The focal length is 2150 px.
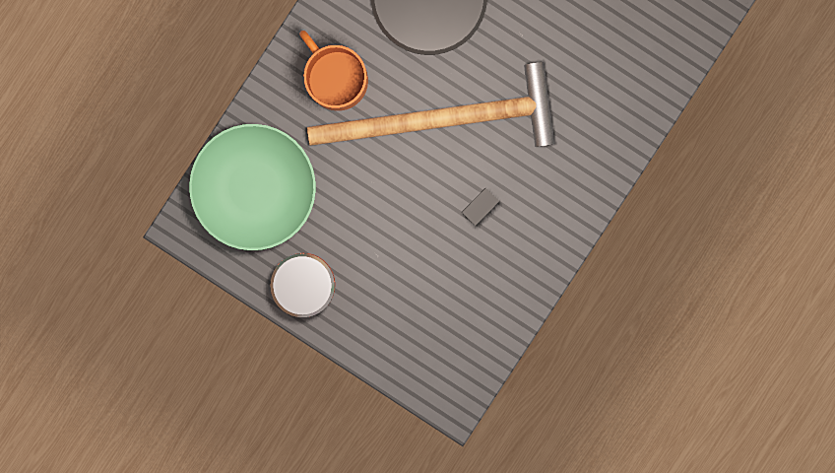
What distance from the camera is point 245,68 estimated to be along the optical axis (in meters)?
3.754

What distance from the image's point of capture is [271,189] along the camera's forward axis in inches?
113.34

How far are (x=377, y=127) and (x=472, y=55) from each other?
16.1 cm

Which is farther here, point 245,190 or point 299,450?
point 299,450

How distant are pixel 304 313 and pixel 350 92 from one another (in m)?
0.302

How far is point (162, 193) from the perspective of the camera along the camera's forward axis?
3.758 meters

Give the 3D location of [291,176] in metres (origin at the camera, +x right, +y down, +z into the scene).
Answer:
(-0.168, -0.080, 2.874)

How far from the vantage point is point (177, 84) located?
12.319ft

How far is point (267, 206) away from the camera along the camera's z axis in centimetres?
287.9

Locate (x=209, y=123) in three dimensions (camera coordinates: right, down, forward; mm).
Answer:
(-364, -197, 3756)

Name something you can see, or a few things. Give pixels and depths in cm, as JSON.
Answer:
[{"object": "can", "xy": [302, 285], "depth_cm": 285.0}, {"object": "mug", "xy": [335, 76], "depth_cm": 287.6}]

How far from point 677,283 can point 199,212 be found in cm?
118.5

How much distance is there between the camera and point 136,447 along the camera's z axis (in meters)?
3.766

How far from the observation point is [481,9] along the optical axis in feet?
9.386

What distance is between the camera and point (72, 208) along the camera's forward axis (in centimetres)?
375.9

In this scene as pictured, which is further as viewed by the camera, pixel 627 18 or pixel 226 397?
pixel 226 397

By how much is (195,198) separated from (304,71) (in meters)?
0.230
